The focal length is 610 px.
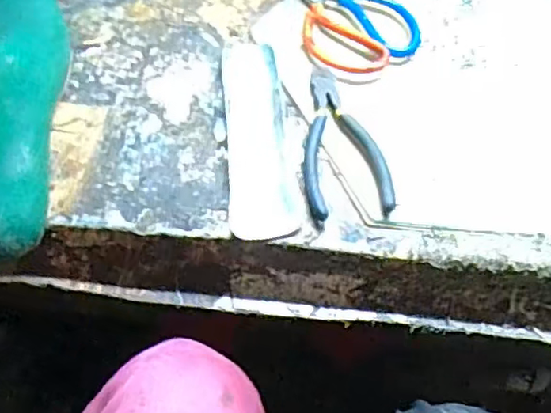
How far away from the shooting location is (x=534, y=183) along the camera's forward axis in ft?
1.557

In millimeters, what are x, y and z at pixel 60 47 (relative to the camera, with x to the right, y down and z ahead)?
(-182, -135, 518)

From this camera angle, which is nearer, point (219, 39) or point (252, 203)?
point (252, 203)

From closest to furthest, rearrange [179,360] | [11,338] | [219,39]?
[179,360]
[219,39]
[11,338]

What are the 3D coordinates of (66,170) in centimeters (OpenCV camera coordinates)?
(-16.6, -2.8, 48.5)

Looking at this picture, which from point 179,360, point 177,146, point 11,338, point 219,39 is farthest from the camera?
point 11,338

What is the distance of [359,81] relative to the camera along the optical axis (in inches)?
20.83

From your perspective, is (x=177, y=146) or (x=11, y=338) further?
(x=11, y=338)

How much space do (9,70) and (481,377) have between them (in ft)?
2.680

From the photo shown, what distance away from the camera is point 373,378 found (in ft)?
2.680

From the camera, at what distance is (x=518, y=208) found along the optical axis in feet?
1.523

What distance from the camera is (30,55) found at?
464 mm

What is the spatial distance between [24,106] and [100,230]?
10.5cm

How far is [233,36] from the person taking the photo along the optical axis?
573 mm

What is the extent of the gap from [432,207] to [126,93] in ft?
0.903

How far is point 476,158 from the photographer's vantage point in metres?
0.488

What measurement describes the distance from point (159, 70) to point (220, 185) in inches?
5.55

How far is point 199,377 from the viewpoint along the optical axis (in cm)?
43.8

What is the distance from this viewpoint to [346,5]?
0.578m

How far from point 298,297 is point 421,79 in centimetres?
21.9

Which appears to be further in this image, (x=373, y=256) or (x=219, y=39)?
(x=219, y=39)

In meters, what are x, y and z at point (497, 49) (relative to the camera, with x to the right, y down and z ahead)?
(0.200, -0.141, 0.553)

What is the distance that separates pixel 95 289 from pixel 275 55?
252 millimetres
